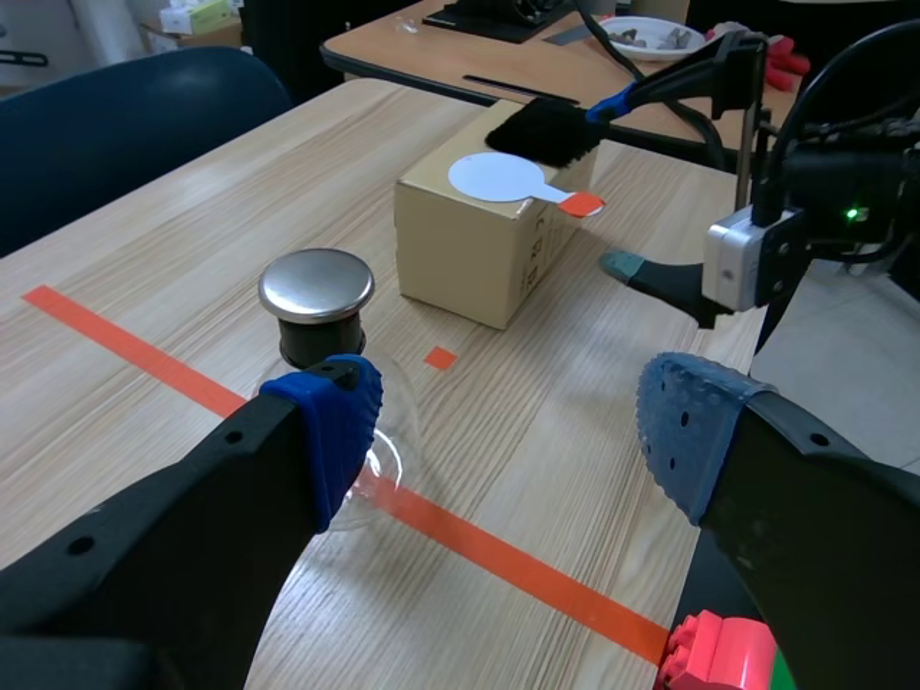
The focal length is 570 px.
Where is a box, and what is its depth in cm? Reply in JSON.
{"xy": [475, 252], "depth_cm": 40.6}
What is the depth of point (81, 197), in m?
0.55
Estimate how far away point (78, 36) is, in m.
2.01
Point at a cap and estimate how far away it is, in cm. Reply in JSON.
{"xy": [316, 285], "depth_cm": 24.2}
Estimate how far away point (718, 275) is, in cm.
26.4
